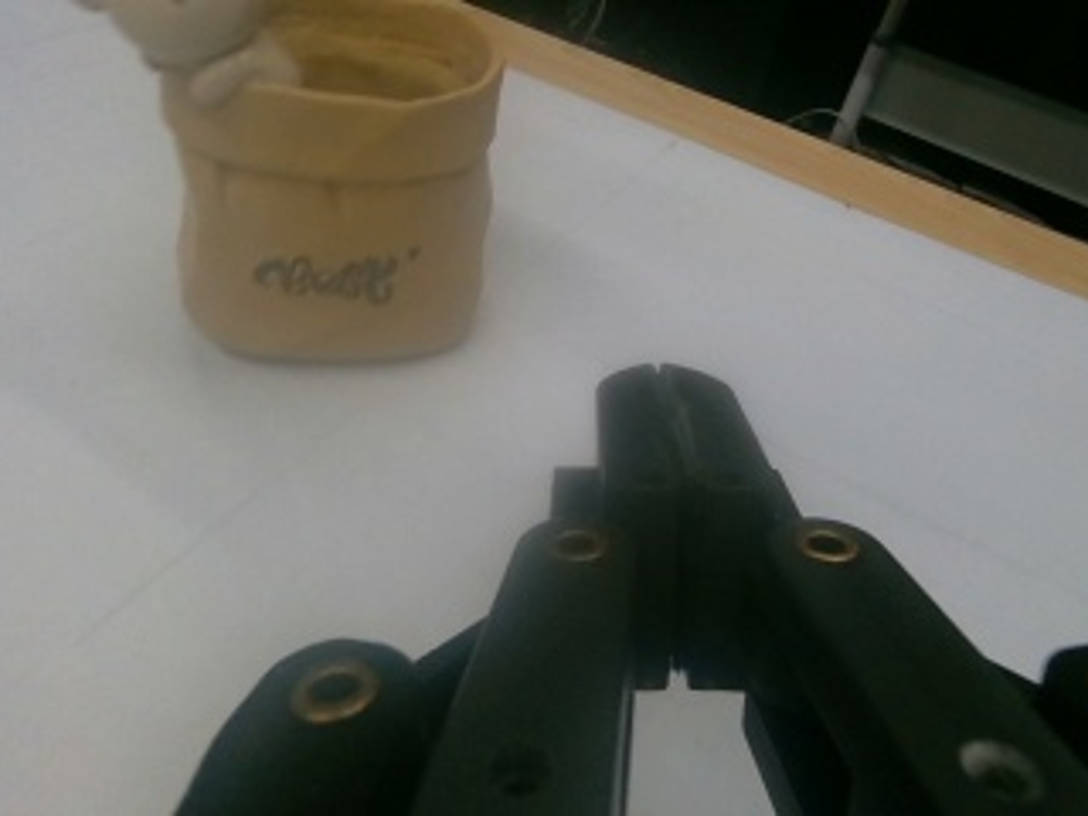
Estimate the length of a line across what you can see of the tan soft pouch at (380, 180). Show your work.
Physical span: about 6.8 cm
Edges: (185, 180), (487, 180)
Span in pixels = 487 - 185 = 302 px
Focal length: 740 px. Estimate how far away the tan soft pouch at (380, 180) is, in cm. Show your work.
Distance from the camera = focal length * physical span / span in pixels = 740 * 6.8 / 302 = 16.7 cm
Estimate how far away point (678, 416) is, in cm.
9.4
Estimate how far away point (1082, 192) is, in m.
1.368
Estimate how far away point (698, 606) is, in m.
0.079
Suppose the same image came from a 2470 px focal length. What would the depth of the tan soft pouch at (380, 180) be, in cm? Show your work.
Distance from the camera = focal length * physical span / span in pixels = 2470 * 6.8 / 302 = 55.6 cm
